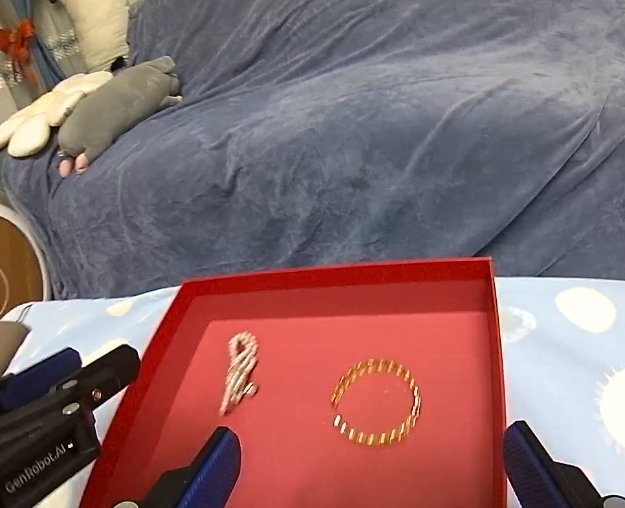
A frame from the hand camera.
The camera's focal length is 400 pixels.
Work out how far point [215, 301] is from point [581, 507]. Report lengths in centimetres. Roughly is fine. Answer: The estimated distance from point [581, 507] to point [215, 301] is 30 cm.
closer to camera: point [230, 254] or point [215, 301]? Answer: Of point [230, 254] and point [215, 301], the camera is closer to point [215, 301].
Estimate depth: point [422, 43]. Report lengths in centimetres. Roughly is fine. Answer: From the viewpoint of this photo, point [422, 43] is 85 cm away.
Range to point [293, 65] (centimetres)? Roughly is fine. Answer: From where the picture was taken, point [293, 65] is about 99 cm away.
What is the distance between point [293, 65] and point [230, 254], measured point to point (centimetres)? Roughly is fine. Answer: From point [293, 65] to point [230, 254] it is 53 cm.
Compare the depth of point [457, 86] and point [467, 481]. Which is farther? Answer: Comparing point [467, 481] and point [457, 86], the more distant object is point [457, 86].
